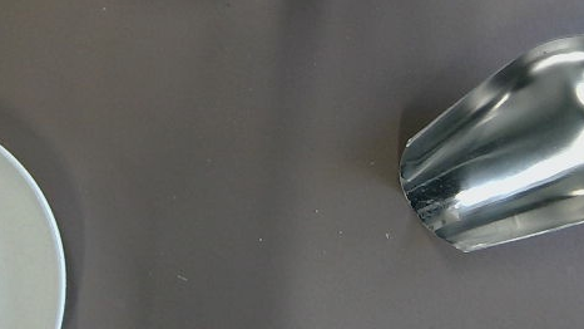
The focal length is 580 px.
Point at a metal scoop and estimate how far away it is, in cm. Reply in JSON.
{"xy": [542, 141], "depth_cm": 32.4}
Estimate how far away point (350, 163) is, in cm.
35.0
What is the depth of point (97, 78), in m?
0.361
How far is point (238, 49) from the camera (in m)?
0.360
